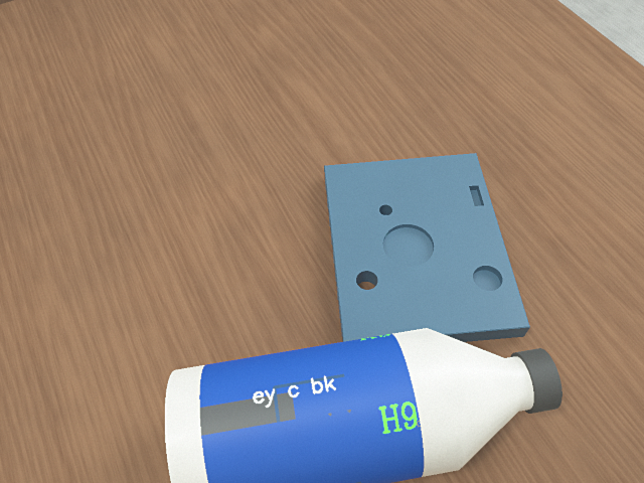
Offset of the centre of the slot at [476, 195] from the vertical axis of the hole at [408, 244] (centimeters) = 6
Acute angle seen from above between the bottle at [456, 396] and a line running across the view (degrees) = 9
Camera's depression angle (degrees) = 57
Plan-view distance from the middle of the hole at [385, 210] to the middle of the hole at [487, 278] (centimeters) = 8
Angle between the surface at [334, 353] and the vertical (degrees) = 52
